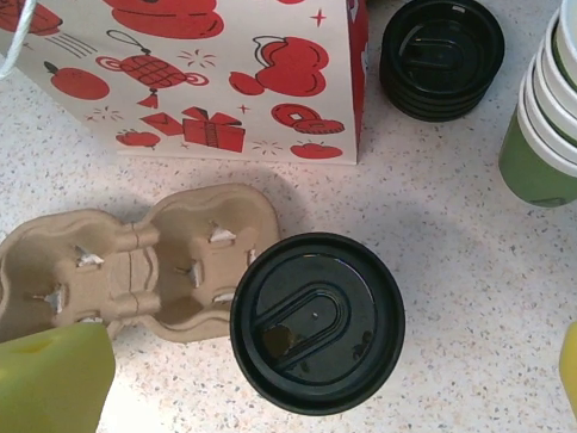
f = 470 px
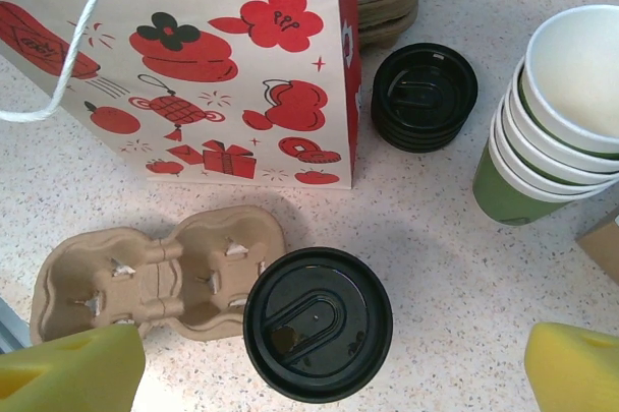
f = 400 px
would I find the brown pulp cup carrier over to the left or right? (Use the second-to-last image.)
Left
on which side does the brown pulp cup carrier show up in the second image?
Left
